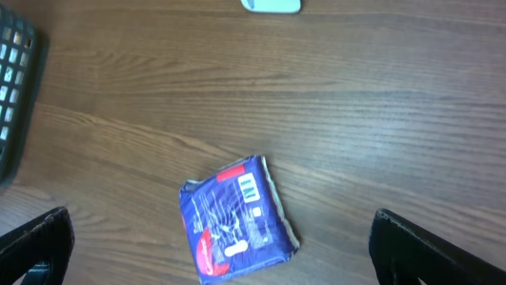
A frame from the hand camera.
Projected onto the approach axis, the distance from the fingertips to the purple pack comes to twenty centimetres.
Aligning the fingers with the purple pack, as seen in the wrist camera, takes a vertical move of twenty-two centimetres down.
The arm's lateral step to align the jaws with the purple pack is three centimetres right.
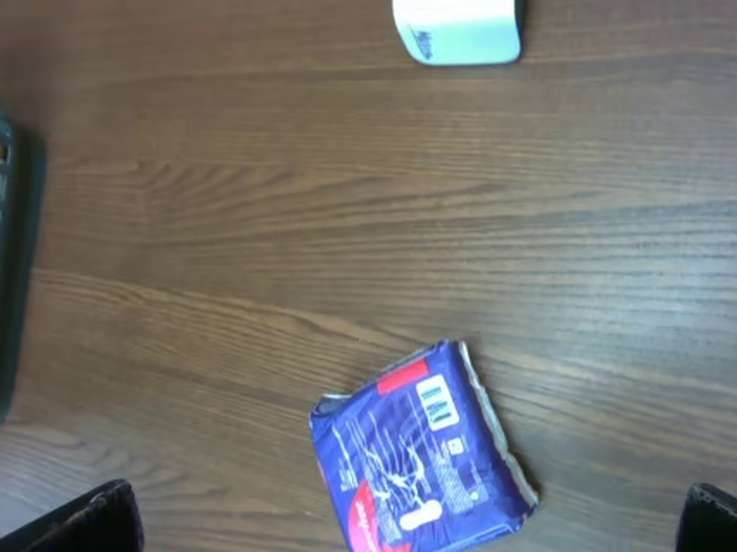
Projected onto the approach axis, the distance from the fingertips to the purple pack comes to twenty-one centimetres.
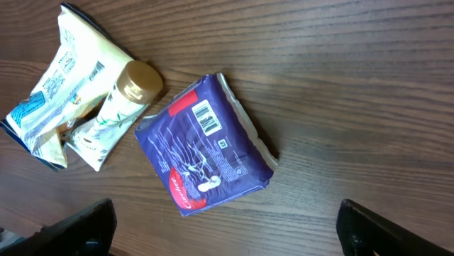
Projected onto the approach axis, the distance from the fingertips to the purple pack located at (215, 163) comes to thirteen centimetres.
